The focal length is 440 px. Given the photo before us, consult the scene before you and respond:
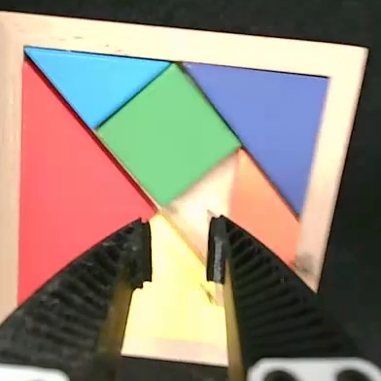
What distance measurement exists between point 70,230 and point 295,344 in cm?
10.3

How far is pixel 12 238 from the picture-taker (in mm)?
166

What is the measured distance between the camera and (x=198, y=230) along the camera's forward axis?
0.17m

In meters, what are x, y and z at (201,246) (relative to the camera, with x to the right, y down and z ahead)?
(0.004, 0.021, 0.170)

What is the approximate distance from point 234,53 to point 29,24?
71mm

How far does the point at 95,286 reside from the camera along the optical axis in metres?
0.10

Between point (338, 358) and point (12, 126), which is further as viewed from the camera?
point (12, 126)

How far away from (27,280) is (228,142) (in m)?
0.09

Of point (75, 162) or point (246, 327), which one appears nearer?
point (246, 327)

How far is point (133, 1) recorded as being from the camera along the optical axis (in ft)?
0.49

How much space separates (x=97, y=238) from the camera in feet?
0.55

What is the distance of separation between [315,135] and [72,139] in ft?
0.29

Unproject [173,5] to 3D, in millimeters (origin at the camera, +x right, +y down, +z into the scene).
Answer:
(-6, -63, 149)

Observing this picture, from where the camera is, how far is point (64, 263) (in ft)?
0.55

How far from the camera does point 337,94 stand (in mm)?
155

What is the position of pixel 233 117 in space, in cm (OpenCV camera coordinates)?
(1.5, -2.6, 15.7)

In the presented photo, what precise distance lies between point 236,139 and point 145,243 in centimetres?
5.4

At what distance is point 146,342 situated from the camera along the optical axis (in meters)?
0.18

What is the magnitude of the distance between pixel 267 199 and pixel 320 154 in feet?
0.08

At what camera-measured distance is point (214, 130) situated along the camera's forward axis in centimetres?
15.7
